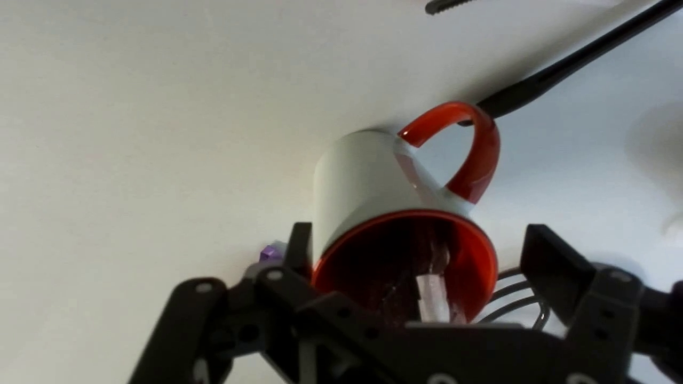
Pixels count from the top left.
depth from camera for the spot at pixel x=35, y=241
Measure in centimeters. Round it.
Looks like 27 cm.
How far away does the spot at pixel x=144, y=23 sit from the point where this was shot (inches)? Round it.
I'd say 8 in.
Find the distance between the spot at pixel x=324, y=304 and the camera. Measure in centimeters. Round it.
It's about 9 cm away.
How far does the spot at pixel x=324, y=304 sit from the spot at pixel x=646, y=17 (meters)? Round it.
Looks like 0.27 m.
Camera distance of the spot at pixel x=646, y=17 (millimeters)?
Around 235 mm.
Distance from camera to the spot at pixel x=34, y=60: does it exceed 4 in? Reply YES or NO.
YES
